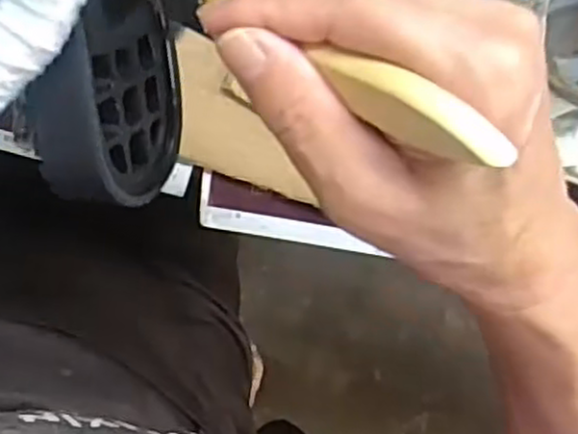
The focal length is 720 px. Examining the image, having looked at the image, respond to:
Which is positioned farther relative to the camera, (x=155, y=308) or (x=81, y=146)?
(x=155, y=308)

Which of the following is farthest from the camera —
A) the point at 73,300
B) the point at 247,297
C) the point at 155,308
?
the point at 247,297

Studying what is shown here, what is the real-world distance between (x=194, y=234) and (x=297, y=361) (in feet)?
2.64

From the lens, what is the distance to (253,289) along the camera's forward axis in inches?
47.64

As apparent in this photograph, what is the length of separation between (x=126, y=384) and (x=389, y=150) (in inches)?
8.56

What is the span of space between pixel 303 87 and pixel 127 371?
224 mm

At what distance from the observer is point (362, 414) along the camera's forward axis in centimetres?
128.8

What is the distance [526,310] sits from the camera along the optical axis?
0.23 m

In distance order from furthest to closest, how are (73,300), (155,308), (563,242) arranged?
1. (155,308)
2. (73,300)
3. (563,242)

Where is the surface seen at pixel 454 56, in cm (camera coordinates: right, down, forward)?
(3.8, -3.8, 17.3)

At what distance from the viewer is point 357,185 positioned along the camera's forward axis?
19.2 centimetres

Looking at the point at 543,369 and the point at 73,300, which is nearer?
the point at 543,369

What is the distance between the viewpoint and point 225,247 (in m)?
0.54

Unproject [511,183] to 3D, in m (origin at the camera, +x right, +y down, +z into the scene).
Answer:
(0.056, -0.009, 0.194)

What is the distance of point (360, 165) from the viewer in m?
0.19

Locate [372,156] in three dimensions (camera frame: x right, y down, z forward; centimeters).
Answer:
(2.1, -1.6, 19.2)

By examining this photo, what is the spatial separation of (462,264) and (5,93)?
5.44 inches

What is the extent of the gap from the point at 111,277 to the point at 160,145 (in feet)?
0.59

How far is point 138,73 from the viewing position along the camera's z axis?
0.785 ft

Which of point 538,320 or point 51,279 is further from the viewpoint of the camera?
point 51,279

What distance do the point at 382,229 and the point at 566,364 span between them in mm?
82

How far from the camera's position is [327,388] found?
1.28 metres

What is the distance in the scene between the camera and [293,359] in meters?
1.26
